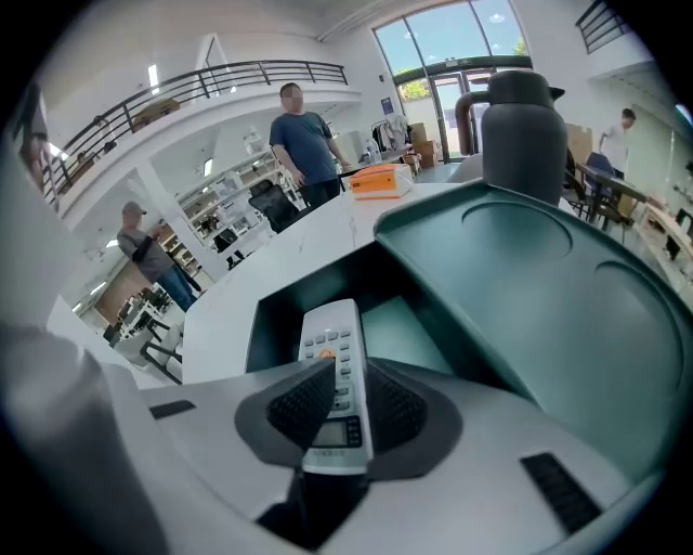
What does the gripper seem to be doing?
It seems to be holding a remote control over an open green box, either putting it in or taking it out.

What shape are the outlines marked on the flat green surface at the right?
They are rounded, like circles or parts of circles.

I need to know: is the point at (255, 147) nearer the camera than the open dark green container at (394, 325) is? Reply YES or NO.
NO

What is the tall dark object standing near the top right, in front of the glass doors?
It is a dark grey jug or thermos-style pitcher with a handle.

